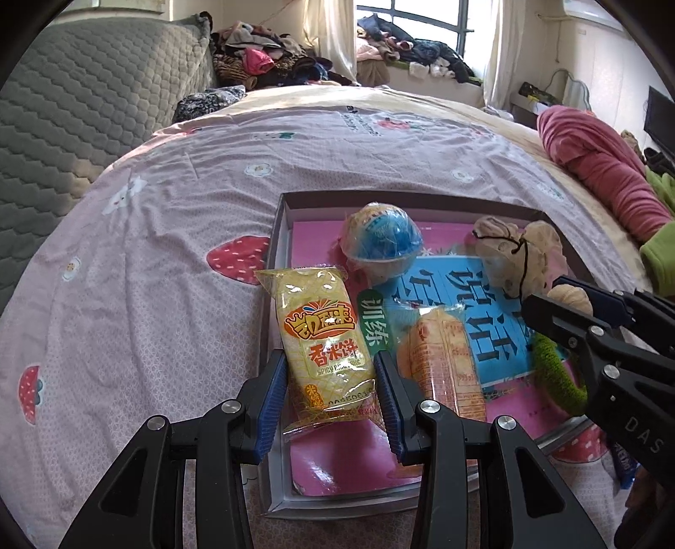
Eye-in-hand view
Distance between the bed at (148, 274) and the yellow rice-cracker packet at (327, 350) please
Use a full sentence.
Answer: The real-world distance between the bed at (148, 274) and the yellow rice-cracker packet at (327, 350) is approximately 0.182 m.
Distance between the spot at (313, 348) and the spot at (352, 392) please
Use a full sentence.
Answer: The real-world distance between the spot at (313, 348) and the spot at (352, 392) is approximately 0.027 m.
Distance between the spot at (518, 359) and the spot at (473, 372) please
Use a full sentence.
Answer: The real-world distance between the spot at (518, 359) and the spot at (473, 372) is approximately 0.065 m.
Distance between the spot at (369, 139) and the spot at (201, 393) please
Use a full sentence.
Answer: The real-world distance between the spot at (369, 139) and the spot at (201, 393) is approximately 0.409 m.
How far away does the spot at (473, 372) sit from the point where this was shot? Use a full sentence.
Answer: From the look of it, the spot at (473, 372) is 0.122 m from the camera.
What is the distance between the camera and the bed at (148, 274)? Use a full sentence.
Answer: In this image, the depth of the bed at (148, 274) is roughly 0.189 m.
